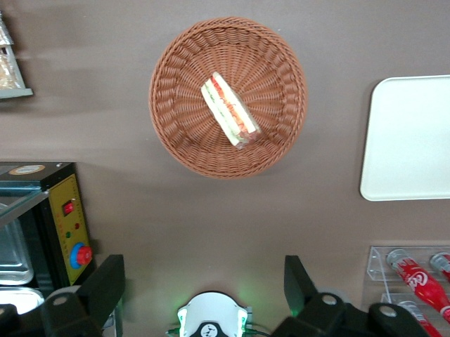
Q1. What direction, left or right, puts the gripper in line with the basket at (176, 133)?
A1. left

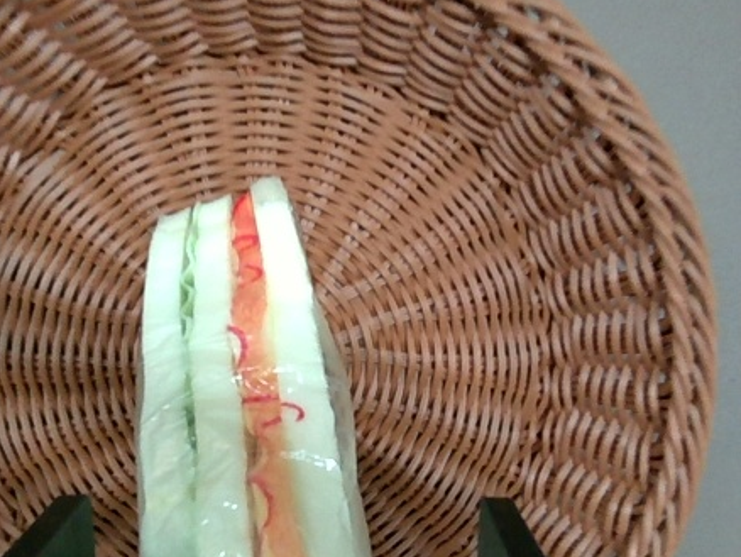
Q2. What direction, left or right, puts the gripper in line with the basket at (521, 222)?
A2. right

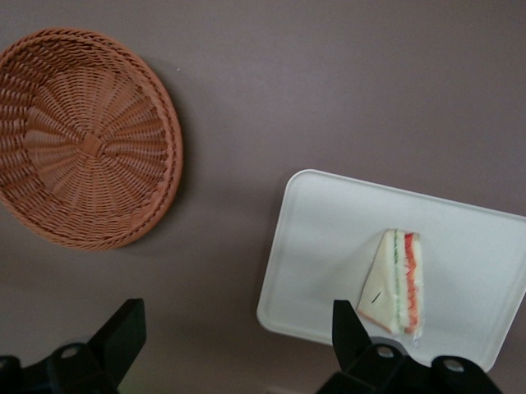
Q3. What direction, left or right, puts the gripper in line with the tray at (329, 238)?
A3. right

